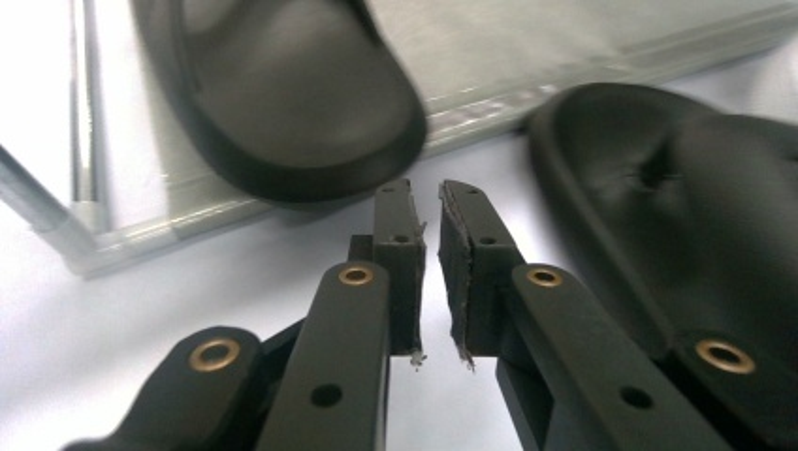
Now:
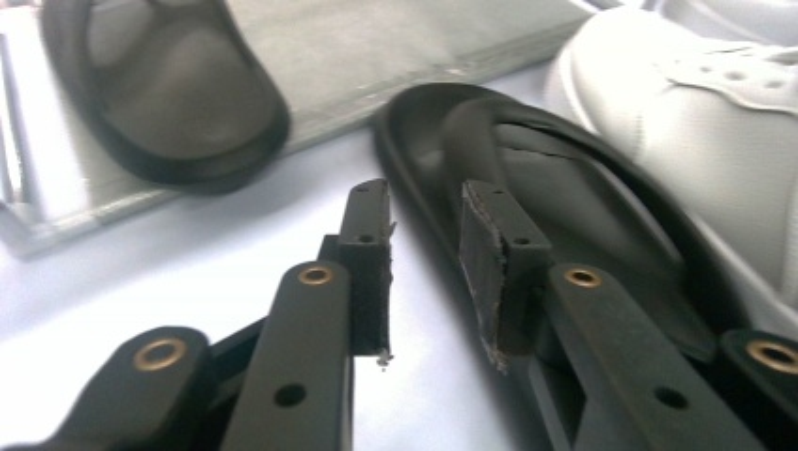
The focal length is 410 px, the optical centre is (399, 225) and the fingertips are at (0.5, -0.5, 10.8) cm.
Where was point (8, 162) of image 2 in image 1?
[80, 146]
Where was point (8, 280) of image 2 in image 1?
[65, 302]
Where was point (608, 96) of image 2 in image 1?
out of view
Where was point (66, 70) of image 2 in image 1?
[155, 36]
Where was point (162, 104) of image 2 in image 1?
[265, 85]
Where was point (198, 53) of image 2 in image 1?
[309, 22]
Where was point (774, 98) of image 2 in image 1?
out of view
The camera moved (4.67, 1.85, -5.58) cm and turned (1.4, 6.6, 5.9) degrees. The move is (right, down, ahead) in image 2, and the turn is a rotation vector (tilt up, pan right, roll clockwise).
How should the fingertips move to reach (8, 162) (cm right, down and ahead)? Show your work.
Same point in image 1: (80, 146)
Lens distortion: small
Without the rotation = (80, 146) rotated by (-1.4, -6.6, -5.9) degrees = (-9, 188)
Parallax in y = 188 - 162 = 26 px
Pixels from centre = 188 - 225 = -37 px
Depth = (focal length · move down - pixels from centre · move ahead) / parallax = (410 · 1.85 - (-37) · (-5.58)) / 26 = (758.5 - 206.46) / 26 = 552.04 / 26 = 21.2 cm
Right of the camera ≈ -20.4 cm
Down from the camera ≈ -3.3 cm
From the fingertips = (right, down, depth) - fingertips = (-20.4, -3.3, 21.2) - (0.5, -0.5, 10.8) = (-20.9, -2.8, 10.4) cm
Between the fingers? no
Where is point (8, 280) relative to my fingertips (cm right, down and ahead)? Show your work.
Same point in image 1: (65, 302)
Lens distortion: small
Without the rotation = (65, 302) rotated by (-1.4, -6.6, -5.9) degrees = (-13, 362)
Parallax in y = 362 - 280 = 82 px
Pixels from centre = 362 - 225 = 137 px
Depth = (focal length · move down - pixels from centre · move ahead) / parallax = (410 · 1.85 - 137 · (-5.58)) / 82 = (758.5 - (-764.46)) / 82 = 1522.96 / 82 = 18.6 cm
Right of the camera ≈ -17.9 cm
Down from the camera ≈ 2.5 cm
From the fingertips = (right, down, depth) - fingertips = (-17.9, 2.5, 18.6) - (0.5, -0.5, 10.8) = (-18.4, 3.0, 7.8) cm
Between the fingers? no
